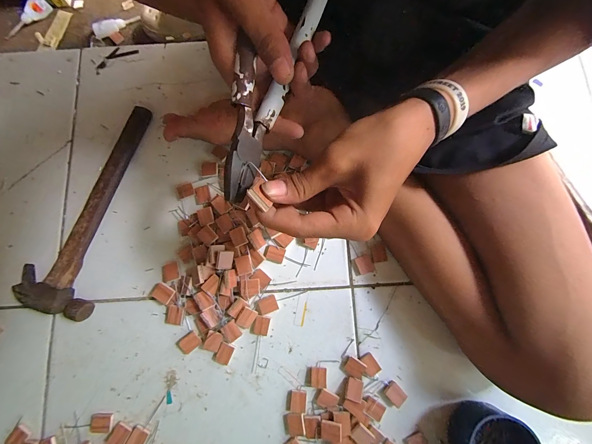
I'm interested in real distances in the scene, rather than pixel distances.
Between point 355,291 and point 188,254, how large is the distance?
0.233 m

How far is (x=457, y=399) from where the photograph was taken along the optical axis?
0.337 metres

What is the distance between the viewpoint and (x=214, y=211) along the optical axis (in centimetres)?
36.8

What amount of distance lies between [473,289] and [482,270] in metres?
0.022

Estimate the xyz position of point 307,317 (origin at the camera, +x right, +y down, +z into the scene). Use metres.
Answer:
(0.016, 0.126, 0.356)

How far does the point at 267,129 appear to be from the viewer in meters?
0.219

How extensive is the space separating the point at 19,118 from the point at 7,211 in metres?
0.143

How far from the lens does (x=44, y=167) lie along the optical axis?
1.296ft

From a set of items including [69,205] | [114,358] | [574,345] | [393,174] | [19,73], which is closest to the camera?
[393,174]

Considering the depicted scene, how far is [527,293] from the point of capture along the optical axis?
0.857 feet

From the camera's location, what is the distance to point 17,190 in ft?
1.281

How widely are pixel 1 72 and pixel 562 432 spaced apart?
0.946 meters

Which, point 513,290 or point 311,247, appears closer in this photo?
point 513,290

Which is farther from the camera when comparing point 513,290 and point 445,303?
point 445,303

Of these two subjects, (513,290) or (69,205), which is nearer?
(513,290)

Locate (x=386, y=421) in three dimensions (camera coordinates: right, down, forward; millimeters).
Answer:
(111, 244, 329)

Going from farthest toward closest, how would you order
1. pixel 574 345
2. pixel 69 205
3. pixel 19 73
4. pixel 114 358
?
pixel 19 73, pixel 69 205, pixel 114 358, pixel 574 345

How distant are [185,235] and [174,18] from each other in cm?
45.2

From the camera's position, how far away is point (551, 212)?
0.265 meters

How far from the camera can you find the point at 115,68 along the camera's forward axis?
428 mm

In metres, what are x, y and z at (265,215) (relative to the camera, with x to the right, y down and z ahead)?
(-0.022, -0.005, 0.194)

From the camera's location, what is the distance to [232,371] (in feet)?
1.133

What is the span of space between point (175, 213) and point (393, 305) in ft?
1.070
